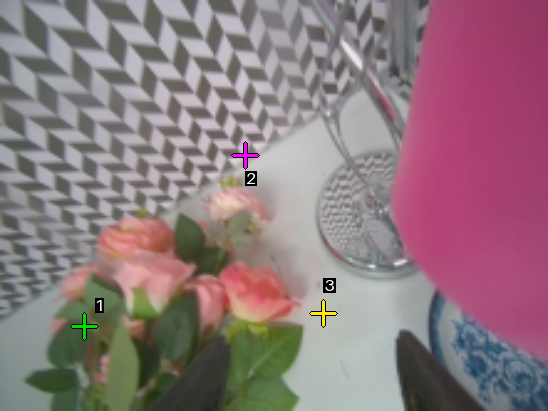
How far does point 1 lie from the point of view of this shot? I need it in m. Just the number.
0.243

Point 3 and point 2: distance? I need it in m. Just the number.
0.288

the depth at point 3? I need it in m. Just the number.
0.237

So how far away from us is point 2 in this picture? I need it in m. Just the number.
0.427

